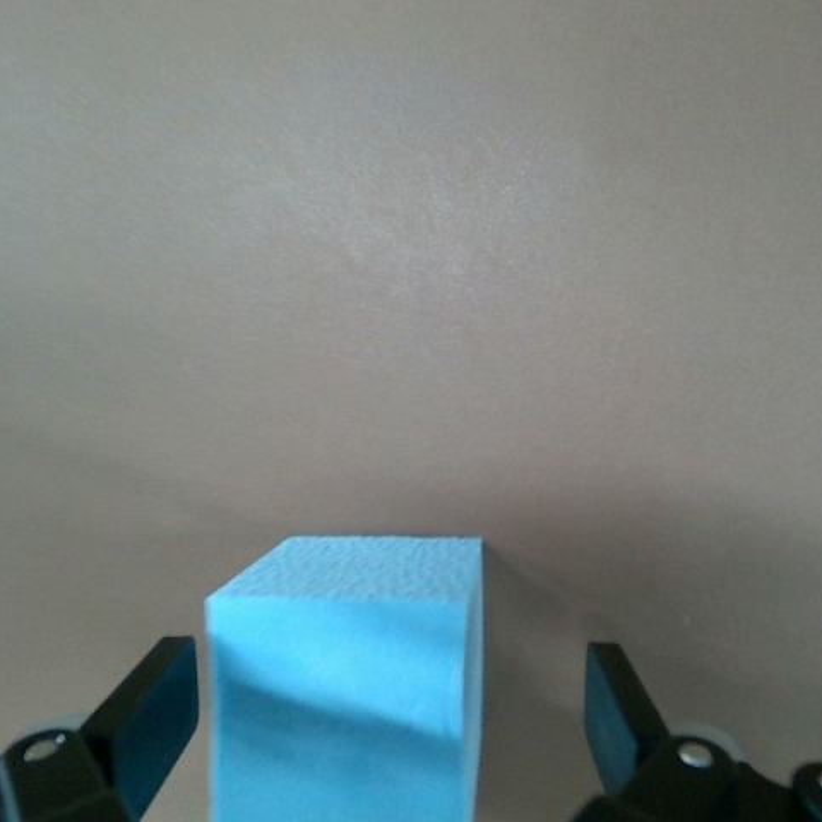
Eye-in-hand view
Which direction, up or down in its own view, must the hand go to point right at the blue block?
up
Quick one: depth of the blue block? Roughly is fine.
roughly 13 cm
